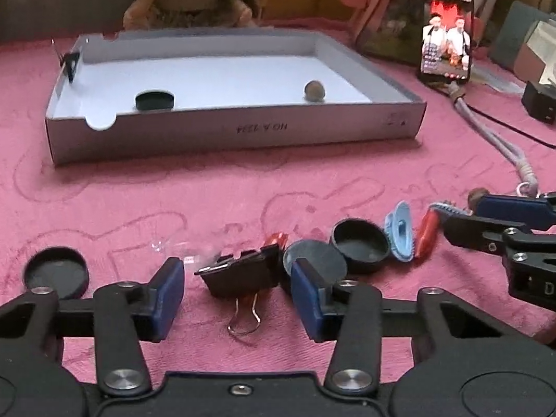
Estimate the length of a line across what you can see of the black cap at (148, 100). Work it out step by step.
True span ≈ 3.4 cm
Edges: (135, 102), (174, 99)
Apparent span = √((174 − 135)² + (102 − 99)²) = 39 px
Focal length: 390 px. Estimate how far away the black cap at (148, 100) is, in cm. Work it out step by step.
Depth = focal length × true span / apparent span = 390 × 3.4 / 39 = 34.0 cm
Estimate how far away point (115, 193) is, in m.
0.232
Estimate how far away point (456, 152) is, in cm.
31.6
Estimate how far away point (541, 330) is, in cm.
15.7
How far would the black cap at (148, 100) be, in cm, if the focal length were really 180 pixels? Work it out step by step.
Depth = focal length × true span / apparent span = 180 × 3.4 / 39 = 15.7 cm
